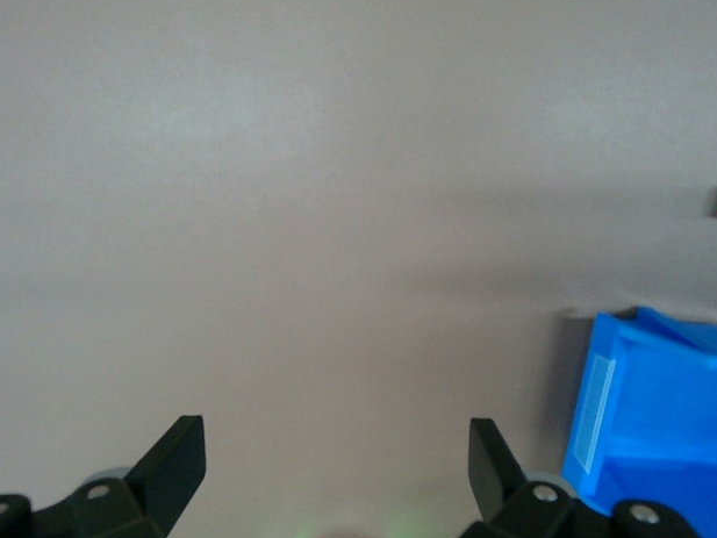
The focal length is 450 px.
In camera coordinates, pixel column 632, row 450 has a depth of 612 mm.
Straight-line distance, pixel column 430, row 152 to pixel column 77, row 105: 413 mm.
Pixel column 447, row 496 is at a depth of 627 mm.
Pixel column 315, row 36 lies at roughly 496 mm from the camera.
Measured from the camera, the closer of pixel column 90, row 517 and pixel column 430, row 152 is pixel column 90, row 517.
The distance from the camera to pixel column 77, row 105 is 525 mm.
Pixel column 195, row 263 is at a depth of 562 mm.
